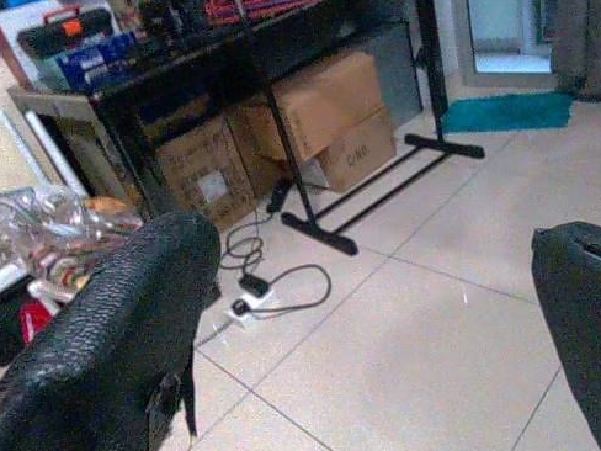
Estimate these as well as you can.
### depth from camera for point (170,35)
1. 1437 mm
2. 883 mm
1

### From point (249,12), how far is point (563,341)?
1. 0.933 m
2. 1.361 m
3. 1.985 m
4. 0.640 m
2

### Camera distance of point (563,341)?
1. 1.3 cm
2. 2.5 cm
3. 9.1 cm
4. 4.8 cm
3

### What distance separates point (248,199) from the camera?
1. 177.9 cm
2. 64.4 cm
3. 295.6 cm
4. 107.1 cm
1

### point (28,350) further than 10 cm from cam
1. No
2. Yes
1

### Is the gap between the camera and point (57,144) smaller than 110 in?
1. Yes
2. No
1

